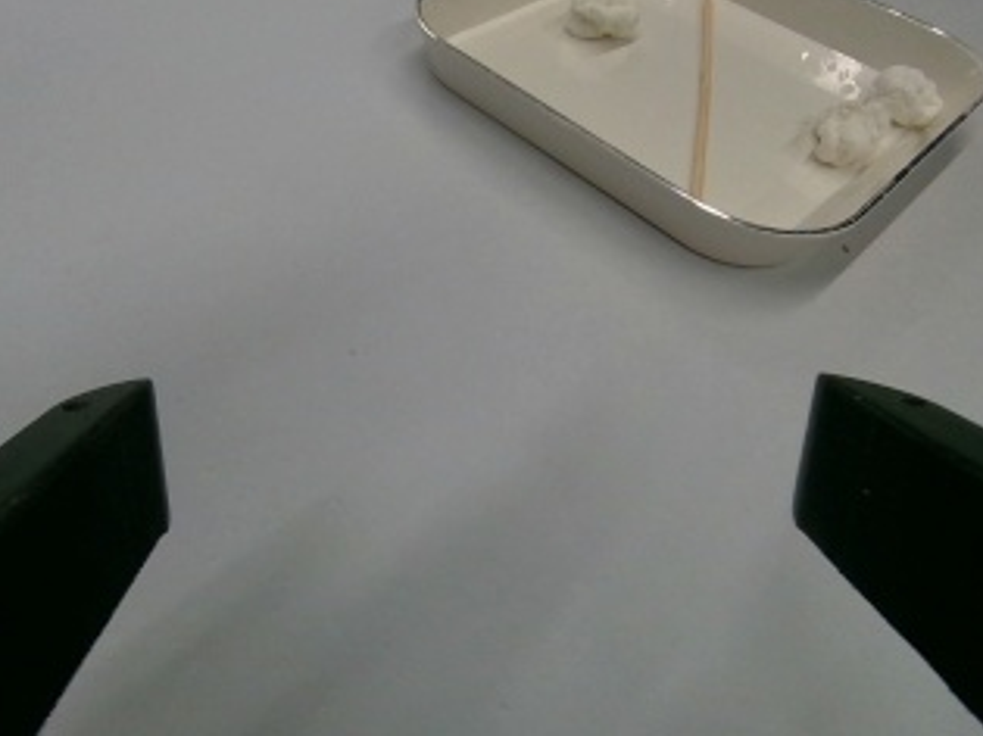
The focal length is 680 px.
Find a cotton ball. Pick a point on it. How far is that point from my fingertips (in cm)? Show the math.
Where the fingertips would meet: pixel (466, 406), depth ≈ 11.4 cm
Cotton ball: pixel (903, 92), depth ≈ 21.8 cm
Forward = object depth - fingertip depth = 21.8 - 11.4 = 10.4 cm
Right of the fingertips ≈ 15.1 cm
Down from the fingertips ≈ -9.5 cm
Total distance = √(forward² + right² + down²) = √(10.4² + 15.1² + (-9.5)²) = 20.6 cm
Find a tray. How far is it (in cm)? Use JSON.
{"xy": [600, 98], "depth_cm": 22.3}
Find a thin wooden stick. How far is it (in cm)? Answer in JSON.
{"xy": [703, 57], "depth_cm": 24.3}
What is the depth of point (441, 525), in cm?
13.2
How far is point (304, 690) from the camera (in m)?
0.113
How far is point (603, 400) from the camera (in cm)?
15.3
